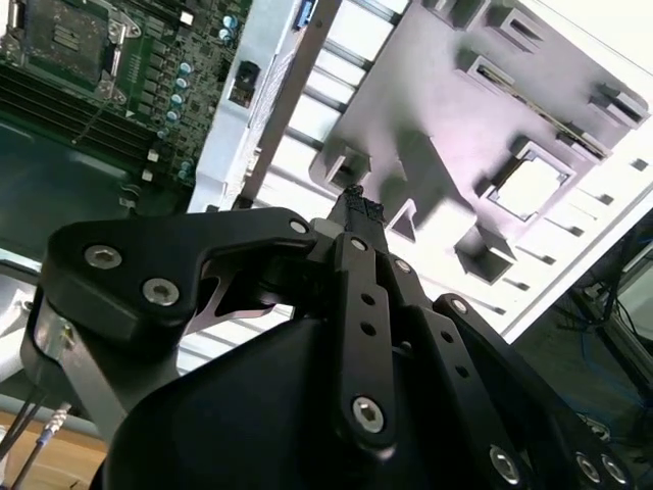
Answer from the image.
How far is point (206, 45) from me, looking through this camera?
Close to 31.0cm.
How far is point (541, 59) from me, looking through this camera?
Close to 31.8cm.
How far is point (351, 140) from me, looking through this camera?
Close to 36.0cm.
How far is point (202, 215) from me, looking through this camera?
Close to 9.8cm.
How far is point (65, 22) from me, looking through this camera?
Close to 30.3cm.
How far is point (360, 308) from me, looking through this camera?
Close to 8.8cm.
